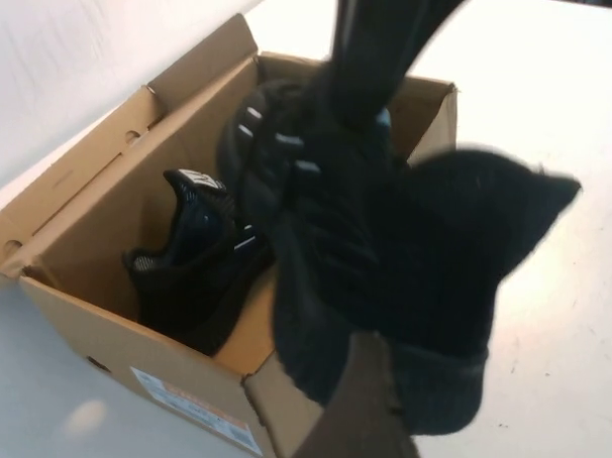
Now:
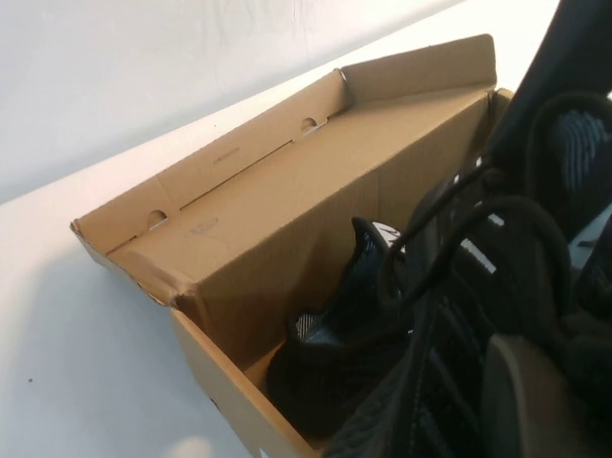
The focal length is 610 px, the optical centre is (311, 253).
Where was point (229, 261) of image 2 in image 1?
[64, 231]
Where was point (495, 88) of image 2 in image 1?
[258, 53]
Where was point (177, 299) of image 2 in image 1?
[24, 269]
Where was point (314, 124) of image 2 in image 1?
[138, 135]
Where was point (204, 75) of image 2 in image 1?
[28, 123]
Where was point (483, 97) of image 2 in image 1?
[250, 61]
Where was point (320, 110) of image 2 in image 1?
[139, 122]
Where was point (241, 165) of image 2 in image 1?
[80, 185]
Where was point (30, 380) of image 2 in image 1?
out of view
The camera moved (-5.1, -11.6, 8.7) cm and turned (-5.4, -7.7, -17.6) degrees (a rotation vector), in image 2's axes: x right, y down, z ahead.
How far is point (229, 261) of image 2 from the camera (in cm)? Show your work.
Match in image 1: (64, 231)
Lens distortion: small
Corrected for the turn = (64, 231) rotated by (5.4, 7.7, 17.6) degrees = (177, 116)
Disparity in y = 116 - 261 = -145 px
Pixels from centre = 116 - 253 = -137 px
Depth = (focal length × move down - pixels from centre × move ahead) / disparity = (610 × (-11.6) - (-137) × 8.7) / (-145) = (-7076 - (-1191.9)) / (-145) = -5884.1 / (-145) = 40.6 cm
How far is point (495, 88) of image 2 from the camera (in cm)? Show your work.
Match in image 1: (258, 53)
Lens distortion: small
Corrected for the turn = (258, 53) rotated by (5.4, 7.7, 17.6) degrees = (413, -7)
Disparity in y = -7 - 88 = -95 px
Pixels from centre = -7 - 253 = -260 px
Depth = (focal length × move down - pixels from centre × move ahead) / disparity = (610 × (-11.6) - (-260) × 8.7) / (-95) = (-7076 - (-2262)) / (-95) = -4814 / (-95) = 50.7 cm
